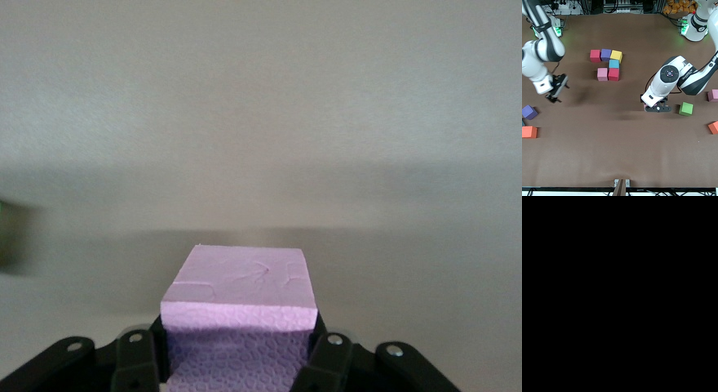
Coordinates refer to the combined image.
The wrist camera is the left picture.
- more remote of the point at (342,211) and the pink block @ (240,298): the point at (342,211)
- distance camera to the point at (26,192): 250 mm
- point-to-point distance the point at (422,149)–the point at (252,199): 148 mm
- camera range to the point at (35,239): 255 mm
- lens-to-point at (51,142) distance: 245 mm
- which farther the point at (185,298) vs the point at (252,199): the point at (252,199)
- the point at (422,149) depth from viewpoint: 263 mm
